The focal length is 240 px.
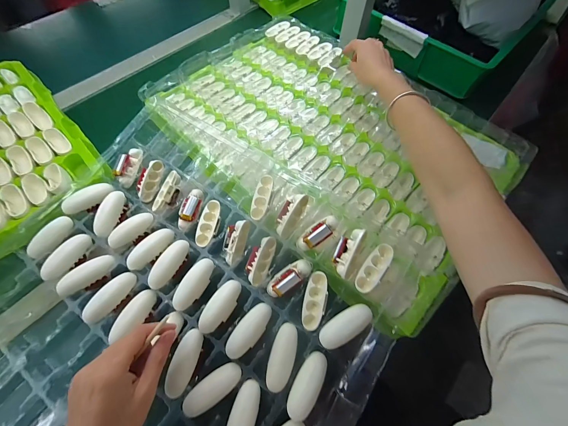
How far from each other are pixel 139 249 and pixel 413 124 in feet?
1.279

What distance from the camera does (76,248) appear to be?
12.94 inches

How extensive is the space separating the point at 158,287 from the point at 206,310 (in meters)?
0.072

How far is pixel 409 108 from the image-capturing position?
31.9 cm

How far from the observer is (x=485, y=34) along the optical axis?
1.631 feet

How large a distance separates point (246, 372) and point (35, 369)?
0.248 meters

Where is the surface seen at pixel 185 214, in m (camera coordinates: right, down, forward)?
(-0.136, 0.002, 0.339)

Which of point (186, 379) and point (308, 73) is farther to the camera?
point (308, 73)

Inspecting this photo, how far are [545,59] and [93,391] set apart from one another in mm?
1244

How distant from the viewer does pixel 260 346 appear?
287mm

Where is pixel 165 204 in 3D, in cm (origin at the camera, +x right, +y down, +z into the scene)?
(-17.2, -1.3, 35.3)

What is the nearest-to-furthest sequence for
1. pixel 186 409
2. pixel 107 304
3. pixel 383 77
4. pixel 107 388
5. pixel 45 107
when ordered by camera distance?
pixel 107 388 < pixel 186 409 < pixel 107 304 < pixel 383 77 < pixel 45 107

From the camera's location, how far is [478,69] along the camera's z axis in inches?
18.46

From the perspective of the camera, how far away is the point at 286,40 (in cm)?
55.0

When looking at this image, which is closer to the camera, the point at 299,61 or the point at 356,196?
the point at 356,196

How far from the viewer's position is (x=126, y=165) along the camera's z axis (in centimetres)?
38.2

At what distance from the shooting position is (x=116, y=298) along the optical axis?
0.304m

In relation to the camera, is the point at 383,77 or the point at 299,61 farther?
the point at 299,61

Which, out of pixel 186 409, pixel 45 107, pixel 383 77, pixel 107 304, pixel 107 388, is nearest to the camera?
pixel 107 388

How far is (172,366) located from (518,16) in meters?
0.860

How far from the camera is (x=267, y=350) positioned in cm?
28.1

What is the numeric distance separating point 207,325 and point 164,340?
56mm

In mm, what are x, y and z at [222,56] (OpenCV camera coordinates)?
(-134, -337, 529)
